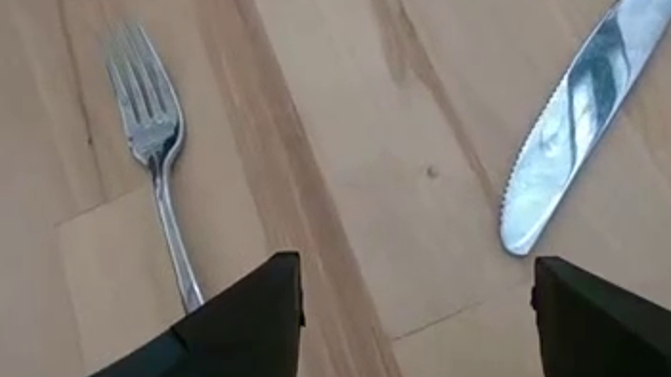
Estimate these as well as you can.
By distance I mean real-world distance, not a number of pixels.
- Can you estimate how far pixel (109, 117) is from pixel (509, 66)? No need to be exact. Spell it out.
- Fourteen centimetres.
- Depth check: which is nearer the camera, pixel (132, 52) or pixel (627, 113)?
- Pixel (627, 113).
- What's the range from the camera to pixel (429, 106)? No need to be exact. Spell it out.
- Twenty centimetres.
